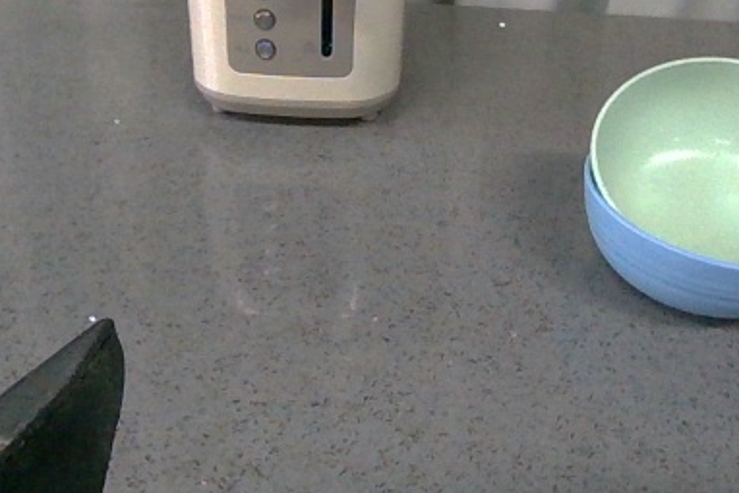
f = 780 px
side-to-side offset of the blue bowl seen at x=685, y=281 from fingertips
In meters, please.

0.139 meters right

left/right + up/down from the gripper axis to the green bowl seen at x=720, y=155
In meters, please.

0.197 meters right, 0.136 meters down

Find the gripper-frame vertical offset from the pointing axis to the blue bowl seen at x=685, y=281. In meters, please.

0.145 meters down

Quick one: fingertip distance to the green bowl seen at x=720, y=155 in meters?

0.396 meters

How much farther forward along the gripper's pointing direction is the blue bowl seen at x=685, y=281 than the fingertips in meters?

0.208 meters

